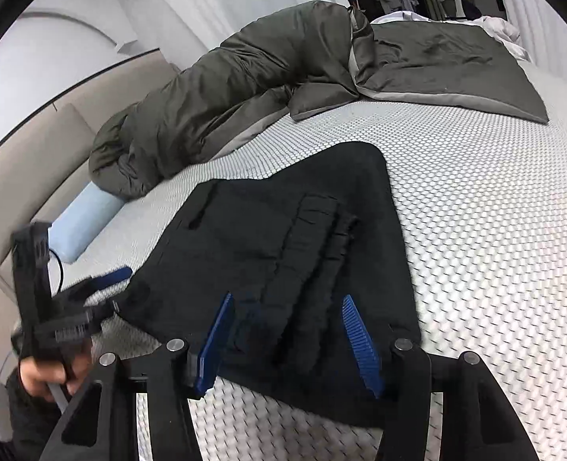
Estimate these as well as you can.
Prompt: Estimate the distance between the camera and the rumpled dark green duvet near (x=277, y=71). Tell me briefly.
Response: Estimated at 0.641 m.

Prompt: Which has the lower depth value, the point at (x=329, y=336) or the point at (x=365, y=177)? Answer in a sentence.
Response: The point at (x=329, y=336) is closer to the camera.

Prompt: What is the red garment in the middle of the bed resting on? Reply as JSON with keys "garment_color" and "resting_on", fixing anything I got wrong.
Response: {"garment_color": "black", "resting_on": "patterned bed cover"}

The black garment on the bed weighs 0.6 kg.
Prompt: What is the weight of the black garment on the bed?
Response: The black garment weighs 0.6 kg.

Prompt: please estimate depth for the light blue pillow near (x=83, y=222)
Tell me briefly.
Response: 0.657 m, roughly.

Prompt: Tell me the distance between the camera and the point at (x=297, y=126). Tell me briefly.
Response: Estimated at 0.539 m.

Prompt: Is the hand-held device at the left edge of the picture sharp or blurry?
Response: Somewhat blurry

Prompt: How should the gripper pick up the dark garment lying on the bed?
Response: Pinch a raised fold of the fabric gently and lift it slowly so the bed cover underneath isn't caught.

